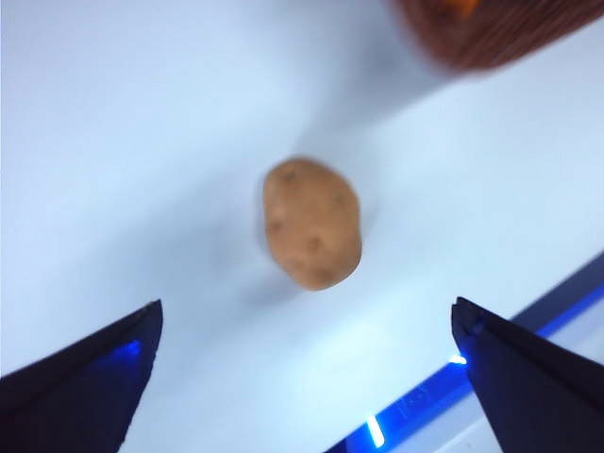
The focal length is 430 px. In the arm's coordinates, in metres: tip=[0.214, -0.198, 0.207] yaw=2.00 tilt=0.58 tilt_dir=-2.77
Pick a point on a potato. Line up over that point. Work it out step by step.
Potato: at (311, 222)
Spot straight below the gripper: (301, 319)
Error right in the picture ≈ 0.005 m
Error up in the picture ≈ 0.057 m
Picture right, in the arm's axes = (cos(yaw), sin(yaw)) = (cos(2.00), sin(2.00)) = (-0.416, 0.909)
Picture up, in the arm's axes = (-sin(yaw), cos(yaw)) = (-0.909, -0.416)
Move = error right × picture right + error up × picture up = 0.005 × (-0.416, 0.909) + 0.057 × (-0.909, -0.416) = (-0.054, -0.019) m
Target = tip + move = (0.214, -0.198) + (-0.054, -0.019) = (0.160, -0.217) m
Distance to move = √((-0.054)² + (-0.019)²) = 0.057 m
Lined up before the move (within 0.02 m)? 0.057 ≥ 0.02, so no
